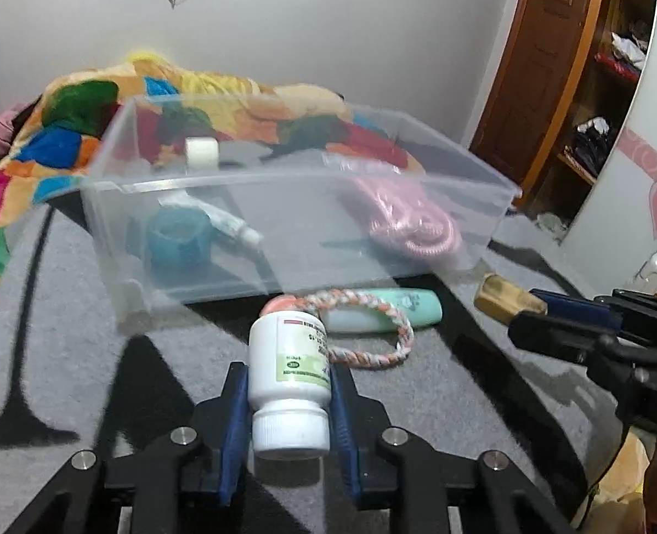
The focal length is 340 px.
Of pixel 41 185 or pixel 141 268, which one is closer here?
pixel 141 268

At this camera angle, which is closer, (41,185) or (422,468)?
(422,468)

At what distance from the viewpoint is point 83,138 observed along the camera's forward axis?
18.10 inches

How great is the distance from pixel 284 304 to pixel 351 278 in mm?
58

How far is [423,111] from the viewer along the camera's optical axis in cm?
205.4

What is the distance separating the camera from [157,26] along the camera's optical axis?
1.098 metres

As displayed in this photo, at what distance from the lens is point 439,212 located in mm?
189

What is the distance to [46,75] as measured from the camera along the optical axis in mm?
951

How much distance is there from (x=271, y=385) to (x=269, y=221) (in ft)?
0.248

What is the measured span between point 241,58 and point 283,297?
167.8 cm

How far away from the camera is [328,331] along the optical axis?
0.169 m

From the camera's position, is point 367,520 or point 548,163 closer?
point 367,520

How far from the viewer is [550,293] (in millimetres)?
156

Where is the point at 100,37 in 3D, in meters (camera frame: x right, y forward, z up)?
(-0.978, 0.990, 1.075)

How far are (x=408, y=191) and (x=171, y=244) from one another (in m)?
0.117

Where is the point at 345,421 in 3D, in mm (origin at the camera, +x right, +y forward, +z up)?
(6, 86, -42)

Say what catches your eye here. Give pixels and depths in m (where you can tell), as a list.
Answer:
- colourful blanket (72, 115): 0.444 m
- tape roll (202, 153): 0.228 m
- braided rope ring (379, 329)
- blue roll (180, 238): 0.134 m
- white tube (231, 225): 0.140 m
- mint green bottle (403, 302): 0.178 m

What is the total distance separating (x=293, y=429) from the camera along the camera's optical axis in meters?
0.093
